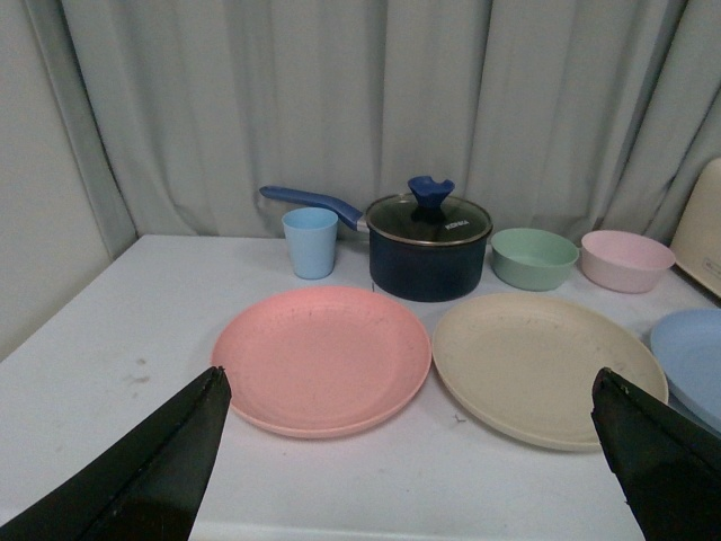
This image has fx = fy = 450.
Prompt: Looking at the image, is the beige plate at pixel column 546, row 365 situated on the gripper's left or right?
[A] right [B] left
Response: [A] right

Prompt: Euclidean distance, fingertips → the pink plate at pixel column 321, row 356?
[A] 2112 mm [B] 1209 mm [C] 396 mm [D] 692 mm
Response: [C] 396 mm

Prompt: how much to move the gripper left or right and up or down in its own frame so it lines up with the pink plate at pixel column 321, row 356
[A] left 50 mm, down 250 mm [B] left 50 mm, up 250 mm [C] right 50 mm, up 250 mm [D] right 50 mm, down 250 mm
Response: [A] left 50 mm, down 250 mm

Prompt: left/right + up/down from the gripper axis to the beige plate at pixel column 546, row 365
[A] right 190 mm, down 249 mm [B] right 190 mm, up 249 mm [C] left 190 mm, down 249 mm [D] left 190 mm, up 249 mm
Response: [A] right 190 mm, down 249 mm

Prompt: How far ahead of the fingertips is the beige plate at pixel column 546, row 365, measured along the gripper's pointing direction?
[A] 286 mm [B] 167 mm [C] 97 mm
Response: [A] 286 mm

